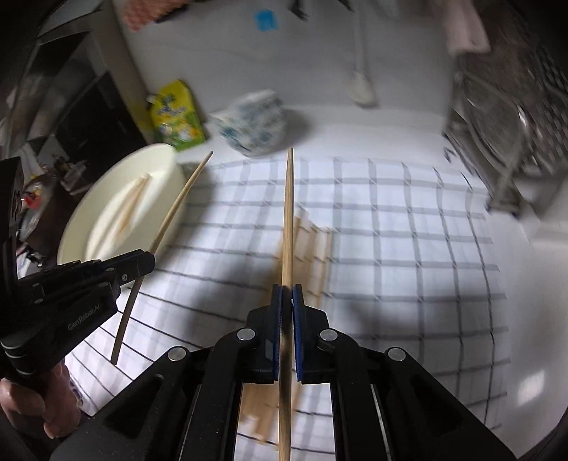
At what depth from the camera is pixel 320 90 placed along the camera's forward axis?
1.125 feet

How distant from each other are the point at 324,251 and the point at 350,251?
0.028 meters

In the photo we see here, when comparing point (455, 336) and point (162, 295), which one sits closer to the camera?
point (455, 336)

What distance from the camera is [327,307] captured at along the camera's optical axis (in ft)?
0.657

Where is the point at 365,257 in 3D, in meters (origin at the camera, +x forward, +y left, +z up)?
(0.221, -0.085, -0.017)

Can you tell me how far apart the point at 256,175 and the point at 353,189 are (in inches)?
5.67

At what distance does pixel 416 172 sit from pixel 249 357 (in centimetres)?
28.1

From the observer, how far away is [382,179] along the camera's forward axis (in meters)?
0.258

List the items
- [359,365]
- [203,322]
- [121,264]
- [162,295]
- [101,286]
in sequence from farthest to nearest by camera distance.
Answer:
1. [162,295]
2. [203,322]
3. [121,264]
4. [101,286]
5. [359,365]

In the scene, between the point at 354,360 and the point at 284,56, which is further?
the point at 284,56

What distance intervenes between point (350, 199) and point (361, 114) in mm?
227

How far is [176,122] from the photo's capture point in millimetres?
410

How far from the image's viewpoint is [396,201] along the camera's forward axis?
251mm

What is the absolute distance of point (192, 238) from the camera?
0.282 meters

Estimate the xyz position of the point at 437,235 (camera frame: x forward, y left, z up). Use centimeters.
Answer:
(21.4, -18.0, 0.7)

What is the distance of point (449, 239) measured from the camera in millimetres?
208

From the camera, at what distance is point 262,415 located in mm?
149

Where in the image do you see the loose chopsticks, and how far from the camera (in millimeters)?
(309,248), 240 millimeters
